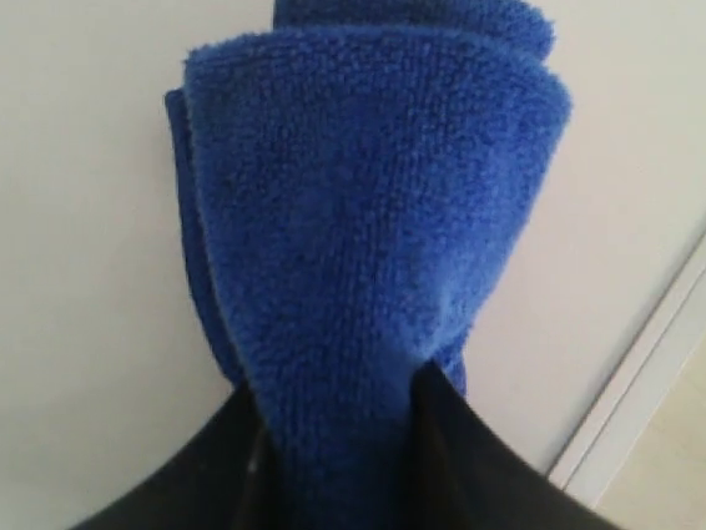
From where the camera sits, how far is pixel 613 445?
0.497 feet

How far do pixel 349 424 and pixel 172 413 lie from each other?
0.188 ft

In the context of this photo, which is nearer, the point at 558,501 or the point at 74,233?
the point at 558,501

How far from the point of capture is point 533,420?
147 mm

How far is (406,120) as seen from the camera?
0.090 m

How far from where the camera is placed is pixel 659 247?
0.500 feet

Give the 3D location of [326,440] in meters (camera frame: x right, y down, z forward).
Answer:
(-0.004, 0.024, 0.088)

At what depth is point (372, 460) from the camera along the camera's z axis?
0.295 ft

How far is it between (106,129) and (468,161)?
7.7 centimetres

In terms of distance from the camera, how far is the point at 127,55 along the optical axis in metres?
0.127

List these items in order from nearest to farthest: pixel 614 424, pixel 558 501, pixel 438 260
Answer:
1. pixel 558 501
2. pixel 438 260
3. pixel 614 424

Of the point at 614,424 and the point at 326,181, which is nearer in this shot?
the point at 326,181

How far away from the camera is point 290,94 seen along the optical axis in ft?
0.298

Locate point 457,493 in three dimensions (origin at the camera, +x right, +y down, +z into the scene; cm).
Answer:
(1.1, 2.5, 6.9)

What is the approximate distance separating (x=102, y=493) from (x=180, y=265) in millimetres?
49

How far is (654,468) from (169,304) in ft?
0.400

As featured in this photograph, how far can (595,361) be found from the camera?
0.491ft

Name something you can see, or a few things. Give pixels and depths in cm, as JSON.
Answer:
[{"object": "deep blue cloth", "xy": [373, 205], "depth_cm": 8.9}]
